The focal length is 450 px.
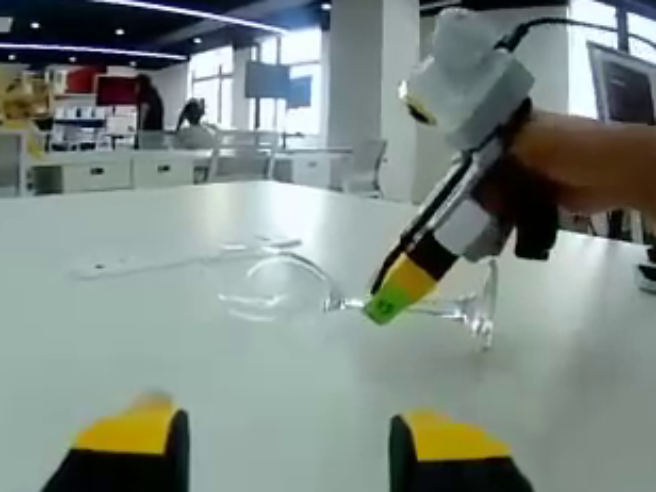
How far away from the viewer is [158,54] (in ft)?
17.575

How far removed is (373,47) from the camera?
4.267m

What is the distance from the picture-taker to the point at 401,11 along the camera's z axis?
4286 mm

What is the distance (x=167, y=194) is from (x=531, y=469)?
932 millimetres

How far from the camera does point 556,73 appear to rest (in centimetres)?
411.6

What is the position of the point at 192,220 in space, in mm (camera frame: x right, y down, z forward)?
(-221, -40, 718)

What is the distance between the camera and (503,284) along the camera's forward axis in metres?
0.494

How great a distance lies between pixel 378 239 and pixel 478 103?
16.87 inches

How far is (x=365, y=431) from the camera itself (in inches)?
9.30

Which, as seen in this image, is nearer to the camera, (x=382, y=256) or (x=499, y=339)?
(x=499, y=339)

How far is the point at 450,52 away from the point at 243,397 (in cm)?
24.5

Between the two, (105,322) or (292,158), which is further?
(292,158)

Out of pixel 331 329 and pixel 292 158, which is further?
pixel 292 158

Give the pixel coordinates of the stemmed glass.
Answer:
[312, 294]

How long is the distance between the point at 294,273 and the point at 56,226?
0.397 metres

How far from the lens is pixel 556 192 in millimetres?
265

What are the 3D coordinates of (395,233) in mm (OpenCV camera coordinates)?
(108, -19, 723)

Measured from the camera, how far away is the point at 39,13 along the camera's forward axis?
437.0cm
